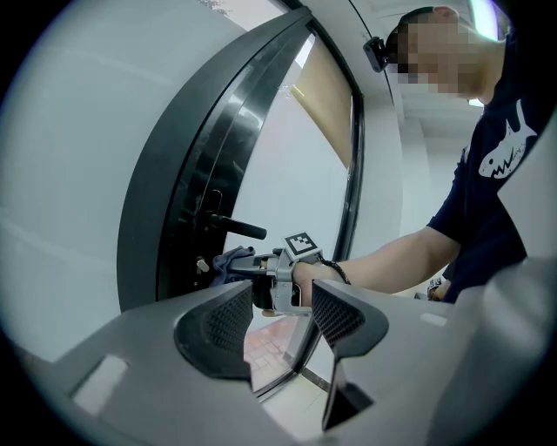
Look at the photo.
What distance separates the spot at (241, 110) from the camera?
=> 25.0cm.
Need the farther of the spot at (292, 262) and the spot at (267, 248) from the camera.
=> The spot at (267, 248).
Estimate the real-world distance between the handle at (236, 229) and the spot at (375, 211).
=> 89.1cm.
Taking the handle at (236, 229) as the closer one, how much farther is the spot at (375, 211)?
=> 53.0cm.
